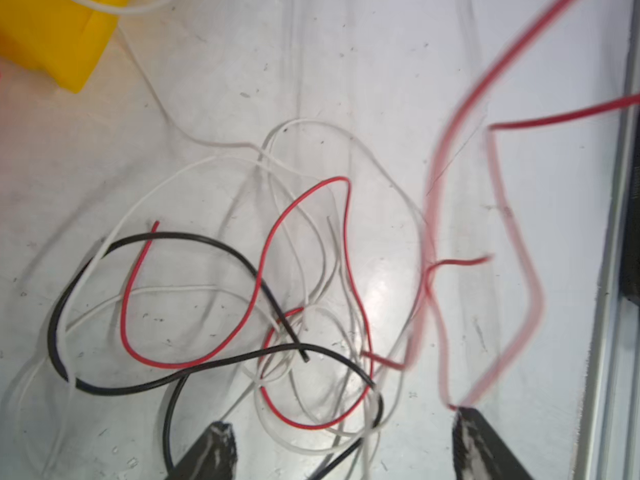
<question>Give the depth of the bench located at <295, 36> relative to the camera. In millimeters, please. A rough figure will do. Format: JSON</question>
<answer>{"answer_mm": 184}</answer>
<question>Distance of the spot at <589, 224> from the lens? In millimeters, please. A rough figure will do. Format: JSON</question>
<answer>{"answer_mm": 268}</answer>
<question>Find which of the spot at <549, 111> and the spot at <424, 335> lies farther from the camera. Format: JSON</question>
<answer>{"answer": "spot at <549, 111>"}</answer>
